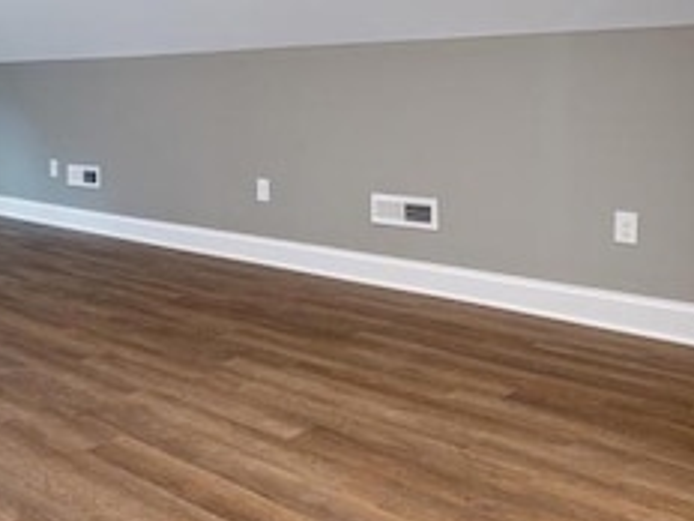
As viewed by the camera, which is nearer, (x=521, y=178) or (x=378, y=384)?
(x=378, y=384)

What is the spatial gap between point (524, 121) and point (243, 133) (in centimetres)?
154

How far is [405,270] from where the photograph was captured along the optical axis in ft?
13.6

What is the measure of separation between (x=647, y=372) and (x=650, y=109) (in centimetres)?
102

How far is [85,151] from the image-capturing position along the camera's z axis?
5343mm

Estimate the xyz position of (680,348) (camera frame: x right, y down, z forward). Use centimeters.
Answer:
(114, 28, 347)

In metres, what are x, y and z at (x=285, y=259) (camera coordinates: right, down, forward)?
(-0.35, -0.02, 4.53)

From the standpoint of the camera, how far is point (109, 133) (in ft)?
17.0

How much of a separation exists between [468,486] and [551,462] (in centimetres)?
29

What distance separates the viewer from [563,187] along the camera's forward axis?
372 centimetres

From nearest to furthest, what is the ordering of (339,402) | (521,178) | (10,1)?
(339,402) → (521,178) → (10,1)

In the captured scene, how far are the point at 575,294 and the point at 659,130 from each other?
728 mm

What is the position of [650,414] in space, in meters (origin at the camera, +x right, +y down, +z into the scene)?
(0.82, 0.41, 2.77)

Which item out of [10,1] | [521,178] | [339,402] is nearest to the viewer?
[339,402]

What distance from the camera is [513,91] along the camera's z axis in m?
3.79

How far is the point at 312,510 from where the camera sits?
1.99 metres

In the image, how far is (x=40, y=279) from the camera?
3.98 metres

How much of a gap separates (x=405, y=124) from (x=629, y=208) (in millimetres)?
1015

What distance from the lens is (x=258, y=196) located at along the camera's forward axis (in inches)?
181

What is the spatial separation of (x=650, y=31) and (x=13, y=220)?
421cm

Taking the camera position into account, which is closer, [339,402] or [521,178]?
[339,402]

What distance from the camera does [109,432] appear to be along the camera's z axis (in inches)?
90.3

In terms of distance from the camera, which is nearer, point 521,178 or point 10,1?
point 521,178
